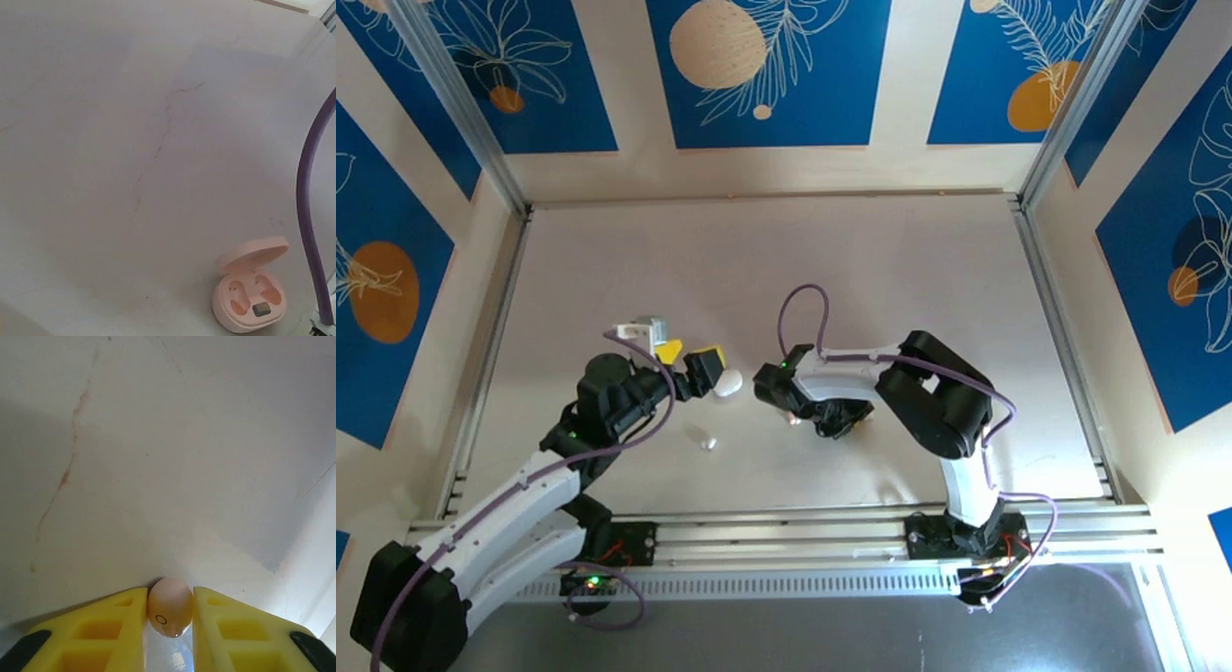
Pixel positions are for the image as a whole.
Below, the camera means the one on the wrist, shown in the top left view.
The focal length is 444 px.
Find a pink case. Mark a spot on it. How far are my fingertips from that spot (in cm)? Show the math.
Where the fingertips would meet: pixel (214, 307), depth ≈ 9.4 cm
Pink case: pixel (249, 288), depth ≈ 31.3 cm
Forward = object depth - fingertip depth = 31.3 - 9.4 = 21.9 cm
Right of the fingertips ≈ 2.9 cm
Down from the fingertips ≈ 6.8 cm
Straight-line distance = sqrt(forward^2 + right^2 + down^2) = sqrt(21.9^2 + 2.9^2 + 6.8^2) = 23.1 cm
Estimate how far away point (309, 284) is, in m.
0.371
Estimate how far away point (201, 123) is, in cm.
44.2
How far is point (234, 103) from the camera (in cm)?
49.7
